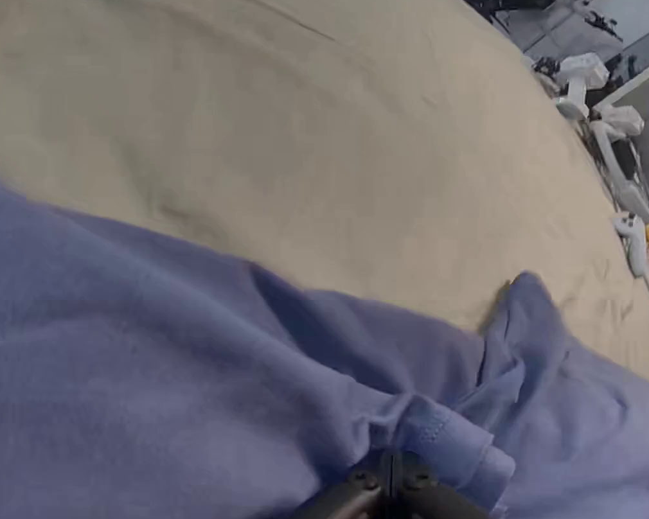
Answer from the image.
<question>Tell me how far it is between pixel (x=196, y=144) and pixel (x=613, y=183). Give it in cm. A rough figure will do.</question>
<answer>83 cm</answer>
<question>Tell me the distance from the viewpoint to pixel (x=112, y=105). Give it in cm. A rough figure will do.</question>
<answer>11 cm</answer>
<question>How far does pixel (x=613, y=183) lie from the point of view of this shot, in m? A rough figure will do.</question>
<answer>0.61 m</answer>
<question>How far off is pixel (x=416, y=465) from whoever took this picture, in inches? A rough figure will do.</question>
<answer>3 in</answer>
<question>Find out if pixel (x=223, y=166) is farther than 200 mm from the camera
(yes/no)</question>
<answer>No</answer>
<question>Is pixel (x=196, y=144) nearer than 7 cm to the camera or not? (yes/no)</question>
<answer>No</answer>
